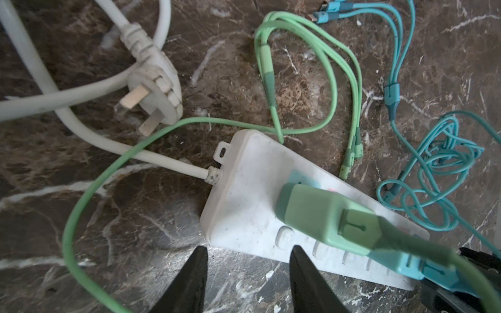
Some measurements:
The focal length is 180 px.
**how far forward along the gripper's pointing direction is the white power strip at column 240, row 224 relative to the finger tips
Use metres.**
0.024 metres.

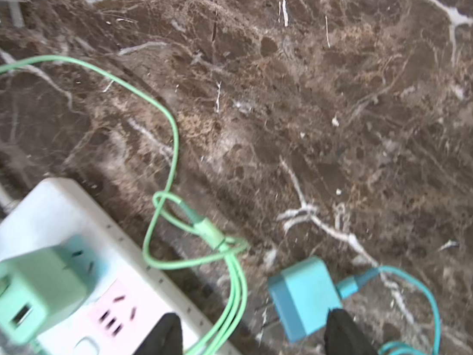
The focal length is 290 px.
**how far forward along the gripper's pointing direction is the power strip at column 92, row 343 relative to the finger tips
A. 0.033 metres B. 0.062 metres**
B. 0.062 metres

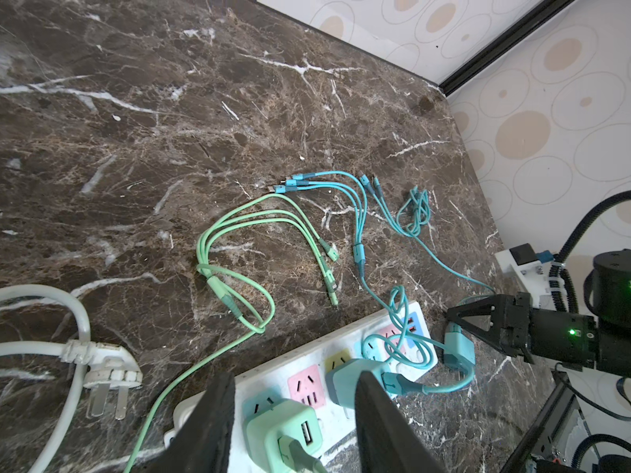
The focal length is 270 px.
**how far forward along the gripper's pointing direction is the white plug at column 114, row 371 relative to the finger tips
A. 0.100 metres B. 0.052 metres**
B. 0.052 metres

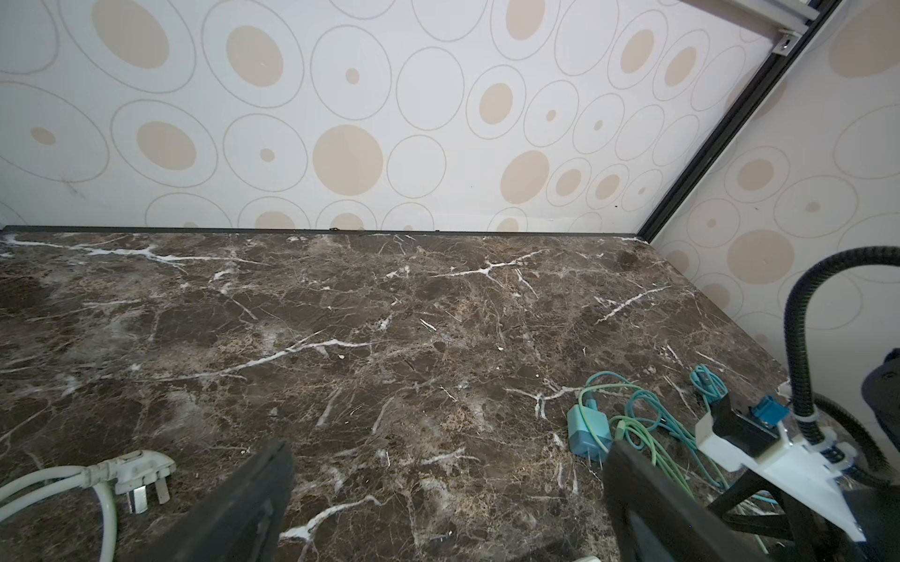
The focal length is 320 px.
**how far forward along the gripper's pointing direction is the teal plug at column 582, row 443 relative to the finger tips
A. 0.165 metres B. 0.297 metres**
A. 0.165 metres

